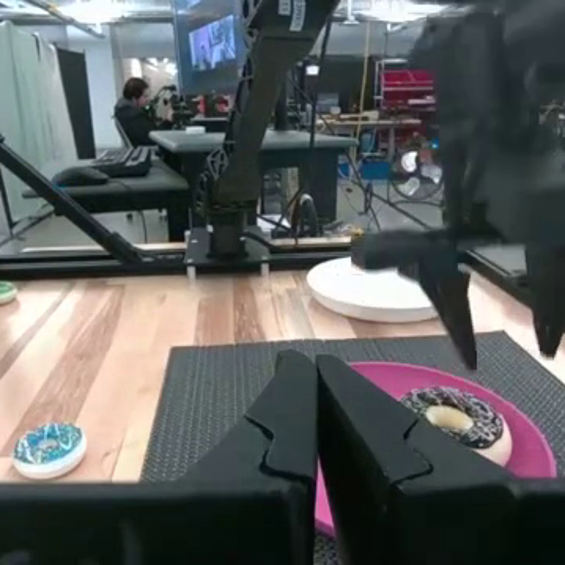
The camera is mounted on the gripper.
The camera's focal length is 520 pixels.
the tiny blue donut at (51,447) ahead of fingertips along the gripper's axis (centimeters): 19.7
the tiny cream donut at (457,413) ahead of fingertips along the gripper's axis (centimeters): 20.8
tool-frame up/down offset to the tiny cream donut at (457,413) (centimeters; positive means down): +15.3
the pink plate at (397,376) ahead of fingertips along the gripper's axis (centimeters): 27.6
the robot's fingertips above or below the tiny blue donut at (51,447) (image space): above
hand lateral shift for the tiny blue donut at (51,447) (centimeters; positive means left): +16.0
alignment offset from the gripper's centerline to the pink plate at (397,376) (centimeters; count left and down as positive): -9.8, +16.4
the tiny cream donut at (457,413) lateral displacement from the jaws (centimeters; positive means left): -12.3
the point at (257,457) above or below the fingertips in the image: below
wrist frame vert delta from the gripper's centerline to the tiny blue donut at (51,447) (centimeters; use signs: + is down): +17.4
